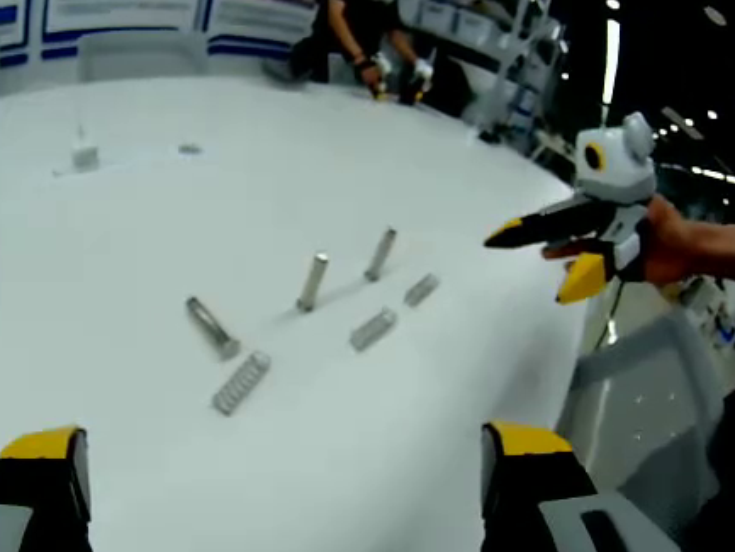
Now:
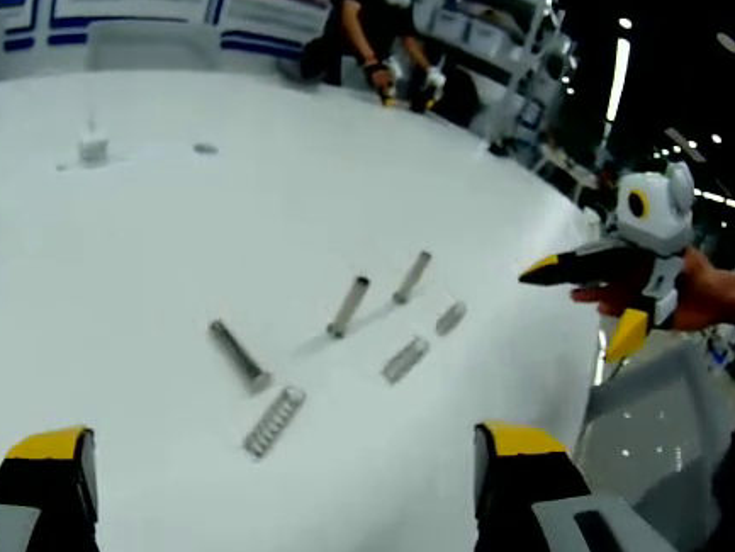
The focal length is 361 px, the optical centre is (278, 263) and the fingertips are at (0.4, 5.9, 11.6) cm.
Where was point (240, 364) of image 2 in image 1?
[211, 332]
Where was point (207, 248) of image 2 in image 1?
[188, 237]
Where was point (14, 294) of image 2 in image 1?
[14, 286]
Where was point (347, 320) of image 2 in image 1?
[313, 294]
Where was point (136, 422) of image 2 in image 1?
[121, 402]
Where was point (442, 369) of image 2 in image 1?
[413, 339]
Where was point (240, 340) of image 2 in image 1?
[213, 313]
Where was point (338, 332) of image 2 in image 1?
[307, 306]
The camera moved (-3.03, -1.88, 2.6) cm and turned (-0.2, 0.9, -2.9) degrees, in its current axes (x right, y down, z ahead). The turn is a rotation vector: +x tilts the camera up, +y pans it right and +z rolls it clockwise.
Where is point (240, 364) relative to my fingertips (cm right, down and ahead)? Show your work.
Same point in image 1: (211, 332)
Lens distortion: small
Without the rotation = (211, 332) rotated by (0.2, -0.9, 2.9) degrees = (202, 327)
Parallax in x = 202 - 240 = -38 px
Pixels from centre = 202 - 278 = -76 px
Depth = (focal length × move right - pixels from centre × move ahead) / parallax = (361 × (-3.03) - (-76) × 2.6) / (-38) = (-1093.83 - (-197.6)) / (-38) = -896.23 / (-38) = 23.6 cm
Right of the camera ≈ -2.6 cm
Down from the camera ≈ 6.8 cm
Offset = (right, down, depth) - fingertips = (-2.6, 6.8, 23.6) - (0.4, 5.9, 11.6) = (-3.0, 0.9, 12.0) cm
Between the fingers? no
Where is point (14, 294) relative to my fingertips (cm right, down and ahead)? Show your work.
Same point in image 1: (14, 286)
Lens distortion: too large to triangulate
Depth by eye ≈ 22.2 cm
Right of the camera ≈ -20.3 cm
Down from the camera ≈ 2.4 cm
Offset = (right, down, depth) - fingertips = (-20.3, 2.4, 22.2) - (0.4, 5.9, 11.6) = (-20.7, -3.5, 10.6) cm
Between the fingers? no
